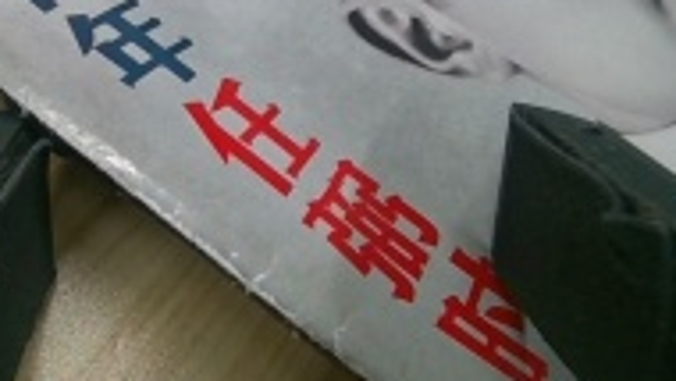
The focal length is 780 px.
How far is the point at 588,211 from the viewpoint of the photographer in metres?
0.08

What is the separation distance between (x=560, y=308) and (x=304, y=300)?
0.03 metres

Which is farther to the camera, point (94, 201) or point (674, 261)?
point (94, 201)

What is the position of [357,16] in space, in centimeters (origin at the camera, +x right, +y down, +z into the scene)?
(0.3, -2.8, 12.4)

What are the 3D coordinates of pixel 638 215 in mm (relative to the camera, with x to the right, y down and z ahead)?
(27, 2, 77)

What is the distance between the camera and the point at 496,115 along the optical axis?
120 millimetres

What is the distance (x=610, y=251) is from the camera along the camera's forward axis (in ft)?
0.26

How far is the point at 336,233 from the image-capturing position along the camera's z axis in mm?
95

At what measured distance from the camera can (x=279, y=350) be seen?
0.11 metres

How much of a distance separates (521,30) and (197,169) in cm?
7.1

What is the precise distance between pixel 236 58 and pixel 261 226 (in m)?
0.03

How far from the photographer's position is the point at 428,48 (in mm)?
125

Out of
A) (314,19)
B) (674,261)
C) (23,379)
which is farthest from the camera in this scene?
(314,19)

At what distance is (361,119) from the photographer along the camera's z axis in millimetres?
108

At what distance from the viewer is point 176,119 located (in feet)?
0.30

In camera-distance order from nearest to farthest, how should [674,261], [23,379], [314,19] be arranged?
1. [674,261]
2. [23,379]
3. [314,19]

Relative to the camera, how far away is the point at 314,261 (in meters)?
0.09

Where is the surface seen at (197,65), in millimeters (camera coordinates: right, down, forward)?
(-18, -16, 99)

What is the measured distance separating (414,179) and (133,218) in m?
0.04

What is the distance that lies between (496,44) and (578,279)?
5.8 centimetres

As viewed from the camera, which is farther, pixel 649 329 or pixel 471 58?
pixel 471 58

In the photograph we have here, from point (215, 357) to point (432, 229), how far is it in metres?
0.03

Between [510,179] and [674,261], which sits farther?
[510,179]
